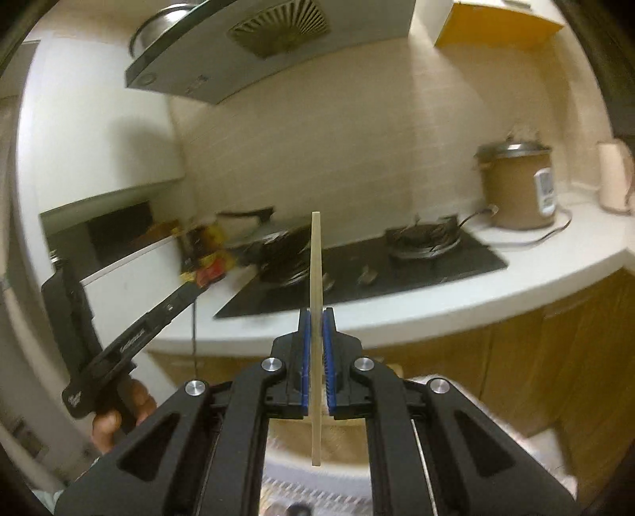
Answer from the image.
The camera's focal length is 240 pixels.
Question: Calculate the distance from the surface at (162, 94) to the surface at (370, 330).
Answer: 1385 mm

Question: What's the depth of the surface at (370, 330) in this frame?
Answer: 398 mm

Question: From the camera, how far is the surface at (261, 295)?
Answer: 668 mm

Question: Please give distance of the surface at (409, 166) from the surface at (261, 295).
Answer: 688 mm

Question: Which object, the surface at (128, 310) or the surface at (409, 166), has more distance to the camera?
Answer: The surface at (409, 166)

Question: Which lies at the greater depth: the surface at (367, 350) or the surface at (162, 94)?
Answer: The surface at (162, 94)

